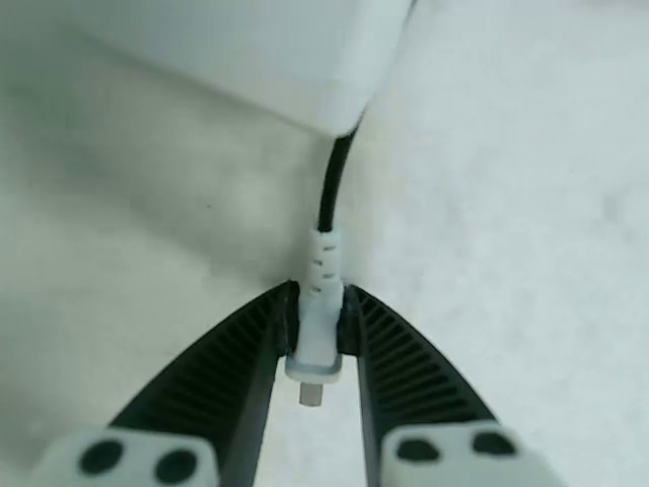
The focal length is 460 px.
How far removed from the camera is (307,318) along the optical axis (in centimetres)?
12.4

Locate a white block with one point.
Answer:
(255,50)

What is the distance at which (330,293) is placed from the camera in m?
0.12

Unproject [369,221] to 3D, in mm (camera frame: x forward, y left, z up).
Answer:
(116, -13, 4)

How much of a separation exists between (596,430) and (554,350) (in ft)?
0.15

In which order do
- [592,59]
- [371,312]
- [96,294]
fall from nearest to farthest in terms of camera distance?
1. [592,59]
2. [371,312]
3. [96,294]

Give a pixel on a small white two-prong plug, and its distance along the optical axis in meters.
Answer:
(317, 325), 0.124 meters

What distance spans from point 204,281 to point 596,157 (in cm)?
10.4

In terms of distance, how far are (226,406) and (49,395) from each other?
119mm

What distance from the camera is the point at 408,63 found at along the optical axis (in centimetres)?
9.2

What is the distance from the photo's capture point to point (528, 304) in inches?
5.02

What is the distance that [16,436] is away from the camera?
19.0cm

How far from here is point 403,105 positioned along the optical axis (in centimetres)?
9.7

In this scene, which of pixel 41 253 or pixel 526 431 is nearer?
pixel 41 253

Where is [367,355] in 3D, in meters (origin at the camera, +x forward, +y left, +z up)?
(0.104, -0.011, -0.027)

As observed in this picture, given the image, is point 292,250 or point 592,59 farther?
point 292,250

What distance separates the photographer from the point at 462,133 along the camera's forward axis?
100mm

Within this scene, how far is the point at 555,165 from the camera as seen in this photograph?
0.337 feet

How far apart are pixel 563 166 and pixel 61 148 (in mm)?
117
